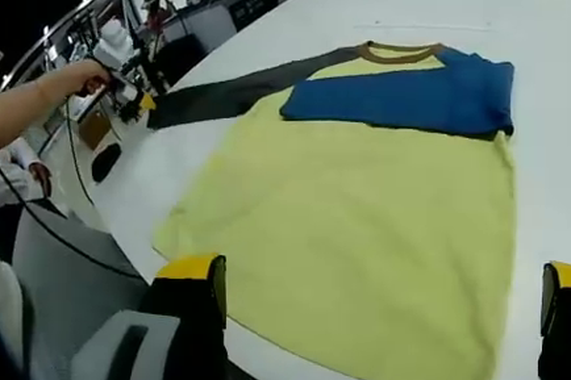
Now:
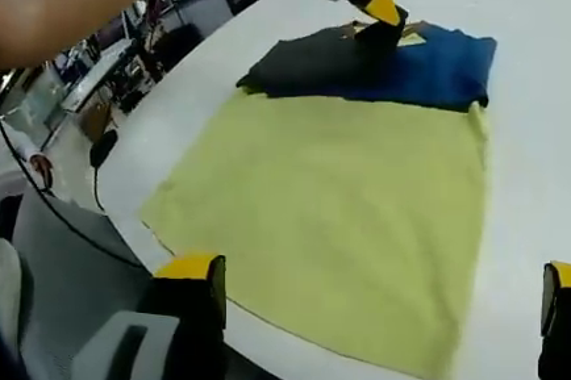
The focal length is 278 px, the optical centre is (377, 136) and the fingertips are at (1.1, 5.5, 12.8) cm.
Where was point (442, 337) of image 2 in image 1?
[477, 363]
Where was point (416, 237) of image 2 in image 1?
[445, 265]
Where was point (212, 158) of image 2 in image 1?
[228, 183]
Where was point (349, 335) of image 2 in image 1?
[380, 364]
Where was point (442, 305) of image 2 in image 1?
[475, 332]
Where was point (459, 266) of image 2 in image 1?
[492, 293]
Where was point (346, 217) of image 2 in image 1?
[375, 247]
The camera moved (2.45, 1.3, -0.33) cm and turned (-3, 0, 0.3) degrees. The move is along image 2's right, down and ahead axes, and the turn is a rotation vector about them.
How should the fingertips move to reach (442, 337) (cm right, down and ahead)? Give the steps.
Same point in image 1: (477, 363)
Lens distortion: too large to triangulate
Estimated depth ~ 13.9 cm
Right of the camera ~ 4.2 cm
Down from the camera ~ 12.8 cm
Offset = (right, down, depth) - fingertips = (4.2, 12.8, 13.9) - (1.1, 5.5, 12.8) = (3.1, 7.3, 1.1) cm
Would closing now pinch that exact spot? no
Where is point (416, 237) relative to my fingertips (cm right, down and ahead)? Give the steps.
Same point in image 1: (445, 265)
Lens distortion: too large to triangulate
Estimated depth ~ 19.4 cm
Right of the camera ~ 2.9 cm
Down from the camera ~ 7.4 cm
Offset = (right, down, depth) - fingertips = (2.9, 7.4, 19.4) - (1.1, 5.5, 12.8) = (1.8, 1.9, 6.6) cm
Would closing now pinch that exact spot? no
